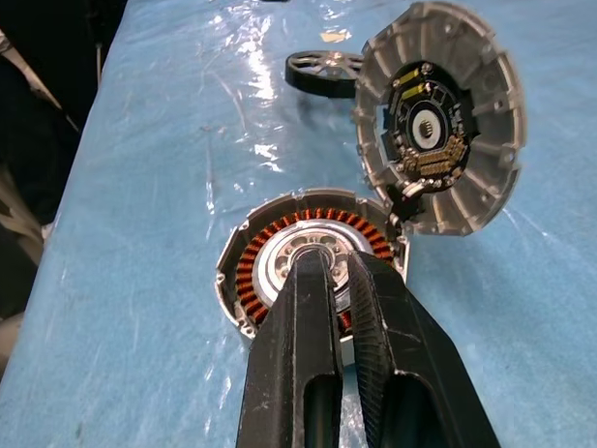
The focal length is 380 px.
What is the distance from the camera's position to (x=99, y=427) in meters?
0.18

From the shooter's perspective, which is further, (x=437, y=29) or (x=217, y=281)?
(x=217, y=281)

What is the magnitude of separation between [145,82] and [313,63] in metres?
0.22

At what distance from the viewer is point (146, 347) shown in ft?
0.68

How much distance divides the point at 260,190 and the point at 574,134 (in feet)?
0.70

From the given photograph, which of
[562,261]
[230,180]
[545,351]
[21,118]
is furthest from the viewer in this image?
[21,118]

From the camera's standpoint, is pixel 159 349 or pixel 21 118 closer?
pixel 159 349

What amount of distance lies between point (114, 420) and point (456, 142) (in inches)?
7.90

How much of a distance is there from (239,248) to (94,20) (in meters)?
0.91

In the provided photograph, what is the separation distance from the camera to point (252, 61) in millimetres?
419

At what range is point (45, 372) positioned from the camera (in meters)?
0.21

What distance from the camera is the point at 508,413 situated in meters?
0.15

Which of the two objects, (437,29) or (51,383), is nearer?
(437,29)

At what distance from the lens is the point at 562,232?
0.21 meters

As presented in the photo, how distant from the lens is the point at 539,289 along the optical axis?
18.7 cm

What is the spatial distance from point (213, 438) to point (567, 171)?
0.25m

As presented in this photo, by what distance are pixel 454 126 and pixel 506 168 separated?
30mm

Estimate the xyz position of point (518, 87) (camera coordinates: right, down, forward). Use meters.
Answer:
(0.066, -0.041, 0.116)

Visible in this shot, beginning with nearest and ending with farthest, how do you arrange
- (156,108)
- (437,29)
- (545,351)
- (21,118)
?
(437,29)
(545,351)
(156,108)
(21,118)

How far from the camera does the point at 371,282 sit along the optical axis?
81 millimetres

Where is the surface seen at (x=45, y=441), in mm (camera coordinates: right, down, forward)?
(-124, 107, 184)

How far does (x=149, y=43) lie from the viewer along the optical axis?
521mm

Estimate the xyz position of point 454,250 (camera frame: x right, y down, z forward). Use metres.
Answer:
(0.086, 0.015, 0.211)
